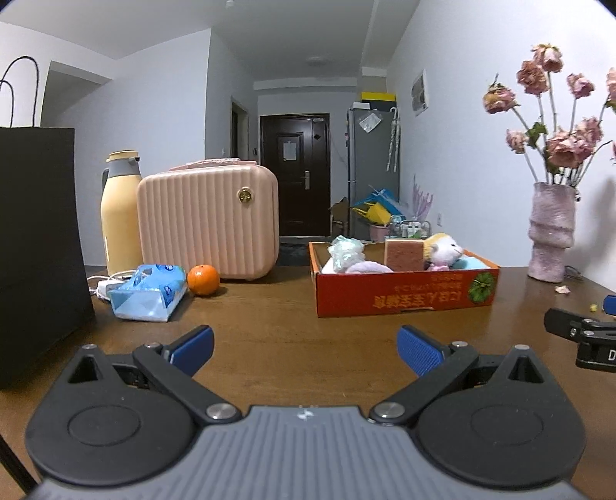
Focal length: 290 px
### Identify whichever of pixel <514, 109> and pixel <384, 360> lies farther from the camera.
pixel <514, 109>

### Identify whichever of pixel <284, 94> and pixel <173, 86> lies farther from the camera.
pixel <284, 94>

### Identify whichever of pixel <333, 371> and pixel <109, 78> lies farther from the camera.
pixel <109, 78>

